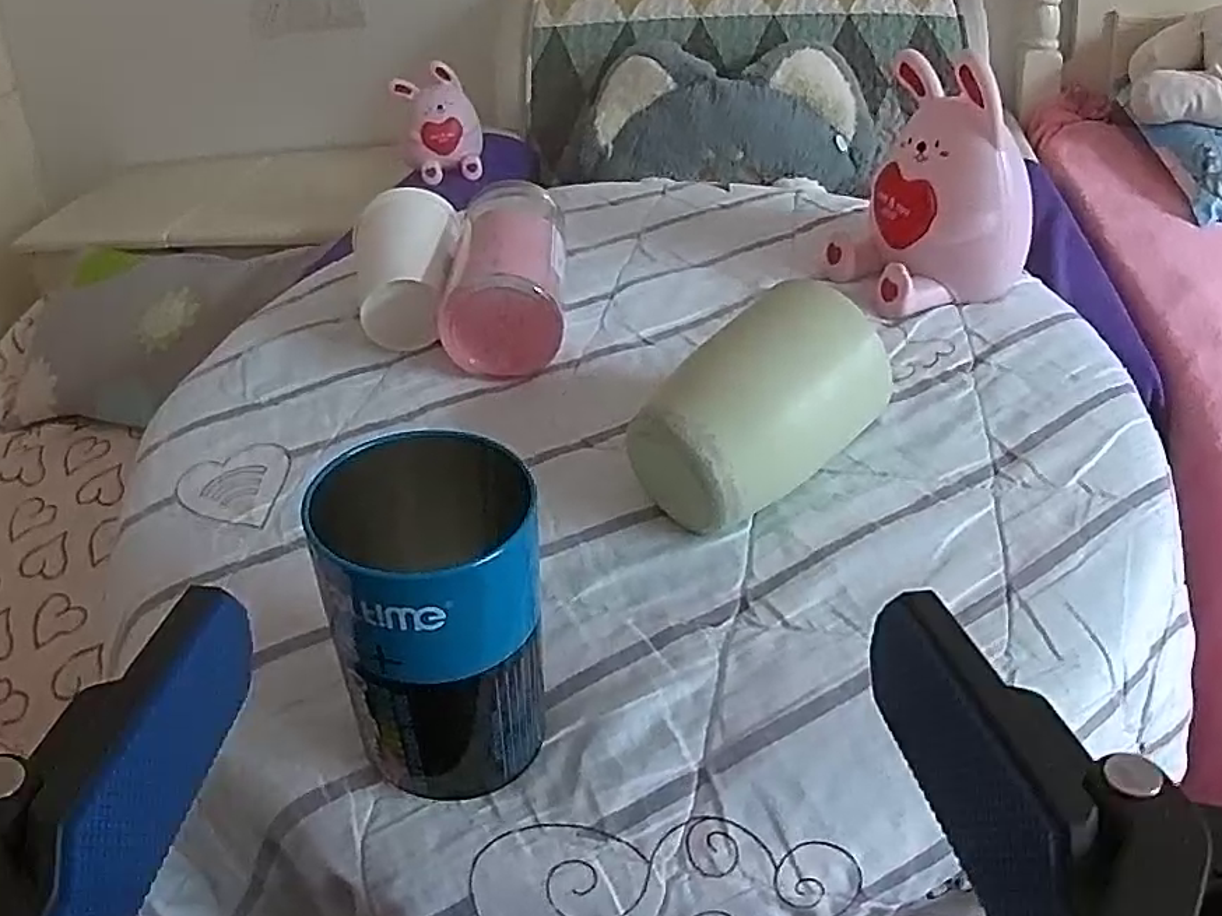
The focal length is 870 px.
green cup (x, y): (762, 420)
